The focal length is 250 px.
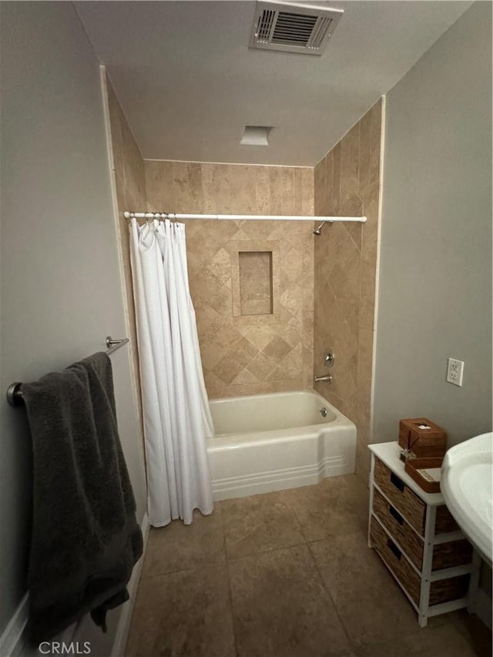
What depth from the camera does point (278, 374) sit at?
2594 mm

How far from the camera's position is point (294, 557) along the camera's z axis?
1.37m

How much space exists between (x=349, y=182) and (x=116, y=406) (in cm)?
208

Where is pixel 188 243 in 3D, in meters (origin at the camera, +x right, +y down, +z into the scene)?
(-0.52, -0.76, 2.27)

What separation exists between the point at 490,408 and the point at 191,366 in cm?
140

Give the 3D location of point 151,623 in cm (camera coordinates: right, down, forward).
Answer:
(-42, 129, 111)

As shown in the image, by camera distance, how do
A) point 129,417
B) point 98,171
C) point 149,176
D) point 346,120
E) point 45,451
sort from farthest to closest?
point 149,176 > point 346,120 > point 129,417 > point 98,171 > point 45,451

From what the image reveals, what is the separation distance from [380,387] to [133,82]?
2.24 meters

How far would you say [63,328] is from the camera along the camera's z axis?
80cm

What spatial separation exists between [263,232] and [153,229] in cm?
120

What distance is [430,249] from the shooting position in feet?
4.03

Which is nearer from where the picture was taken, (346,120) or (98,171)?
(98,171)

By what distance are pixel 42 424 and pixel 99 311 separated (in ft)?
1.96

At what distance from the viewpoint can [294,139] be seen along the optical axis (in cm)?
187

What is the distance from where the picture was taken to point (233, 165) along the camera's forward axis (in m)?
2.22

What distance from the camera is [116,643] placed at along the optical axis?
0.98 m

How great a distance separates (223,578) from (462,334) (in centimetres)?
164

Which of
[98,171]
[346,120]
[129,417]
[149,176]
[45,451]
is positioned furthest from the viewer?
[149,176]

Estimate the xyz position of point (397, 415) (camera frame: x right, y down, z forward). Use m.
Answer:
(0.90, 0.52, 1.51)

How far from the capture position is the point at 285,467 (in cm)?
184

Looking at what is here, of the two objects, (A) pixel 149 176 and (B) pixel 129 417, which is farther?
(A) pixel 149 176

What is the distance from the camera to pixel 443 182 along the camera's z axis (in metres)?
1.15

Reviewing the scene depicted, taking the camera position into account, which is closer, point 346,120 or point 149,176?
point 346,120
